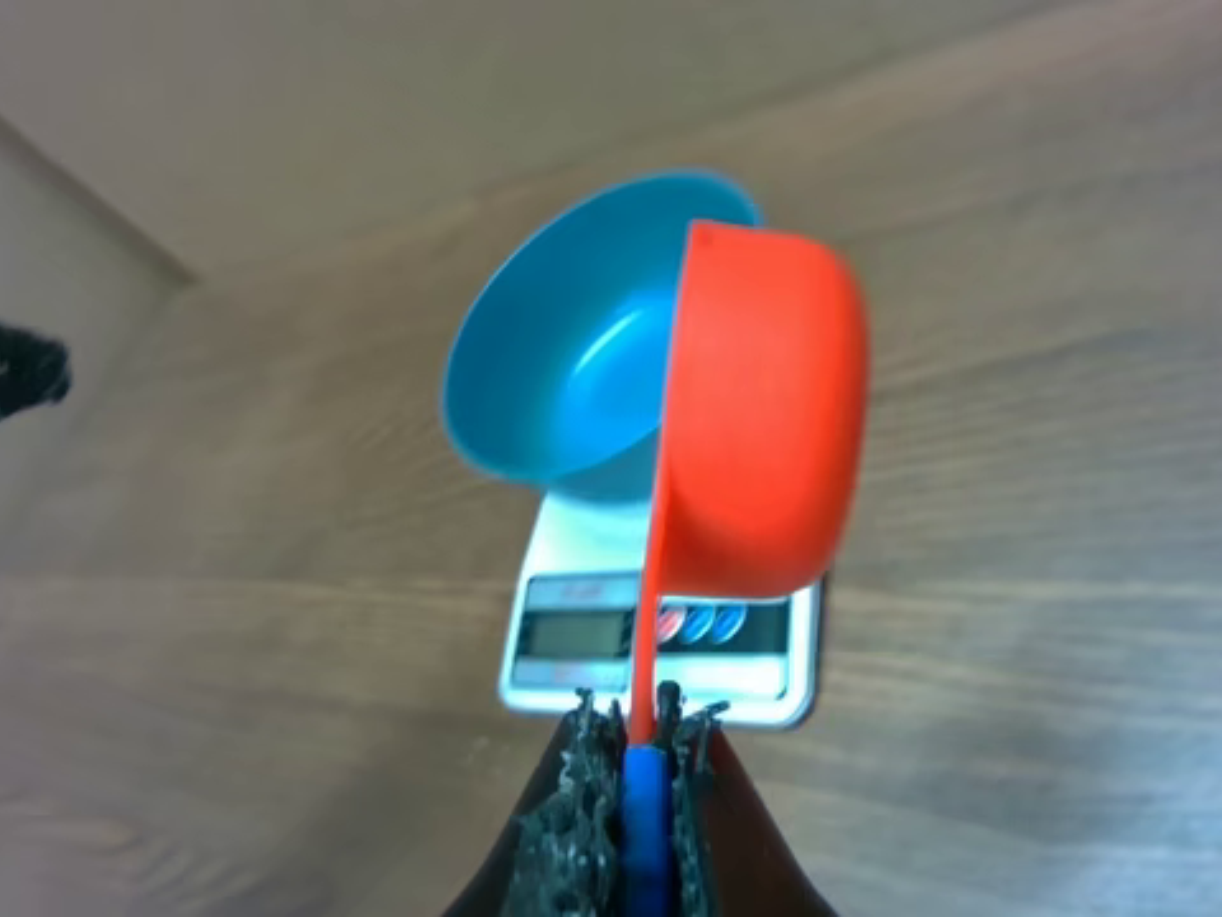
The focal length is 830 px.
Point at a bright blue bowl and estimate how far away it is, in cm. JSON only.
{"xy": [556, 368], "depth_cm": 44.2}
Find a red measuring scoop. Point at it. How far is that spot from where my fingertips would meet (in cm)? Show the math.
Where the fingertips would meet: pixel (663, 757), depth ≈ 9.5 cm
Red measuring scoop: pixel (770, 340), depth ≈ 11.4 cm
Ahead = object depth - fingertip depth = 11.4 - 9.5 = 1.9 cm
Right of the fingertips ≈ 1.5 cm
Down from the fingertips ≈ -5.1 cm
Total distance = √(ahead² + right² + down²) = √(1.9² + 1.5² + (-5.1)²) = 5.6 cm
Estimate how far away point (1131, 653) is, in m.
0.286
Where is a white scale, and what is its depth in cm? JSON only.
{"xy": [737, 645], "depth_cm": 34.1}
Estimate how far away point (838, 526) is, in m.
0.120
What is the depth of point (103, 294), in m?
0.906
